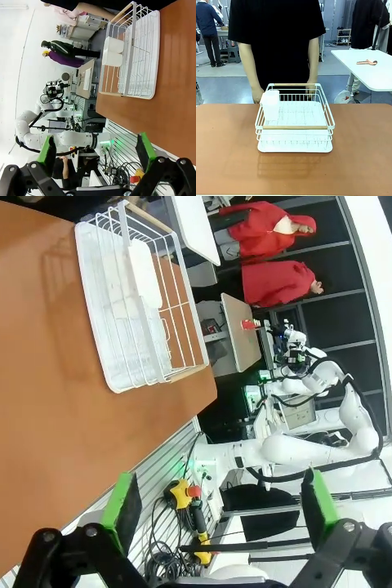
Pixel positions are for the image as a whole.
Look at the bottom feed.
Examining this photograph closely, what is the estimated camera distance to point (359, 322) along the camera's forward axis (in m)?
4.262

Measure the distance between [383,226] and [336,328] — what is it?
193.7 cm

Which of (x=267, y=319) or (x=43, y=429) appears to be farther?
(x=267, y=319)

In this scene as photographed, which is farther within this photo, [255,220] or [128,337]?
[255,220]

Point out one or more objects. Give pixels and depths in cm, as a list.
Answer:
- table (22,400): 41.5 cm

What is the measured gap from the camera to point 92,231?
629mm

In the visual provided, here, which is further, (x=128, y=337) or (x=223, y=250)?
(x=223, y=250)

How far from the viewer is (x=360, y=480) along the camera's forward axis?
143.74 inches

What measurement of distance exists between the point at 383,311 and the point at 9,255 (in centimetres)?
477.6

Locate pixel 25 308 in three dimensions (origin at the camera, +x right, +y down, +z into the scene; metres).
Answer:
(-0.298, -0.144, 0.443)

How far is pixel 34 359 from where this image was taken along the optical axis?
0.452 metres

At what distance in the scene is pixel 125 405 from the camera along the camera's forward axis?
2.212 feet

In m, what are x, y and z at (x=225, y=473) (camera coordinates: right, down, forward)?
(0.115, 0.332, 1.160)

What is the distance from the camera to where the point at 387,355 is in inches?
154.60

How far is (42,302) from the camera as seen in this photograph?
481mm

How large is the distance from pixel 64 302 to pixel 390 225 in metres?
5.106

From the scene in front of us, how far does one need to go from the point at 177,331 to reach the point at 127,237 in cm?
52.8

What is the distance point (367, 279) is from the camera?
12.816 ft
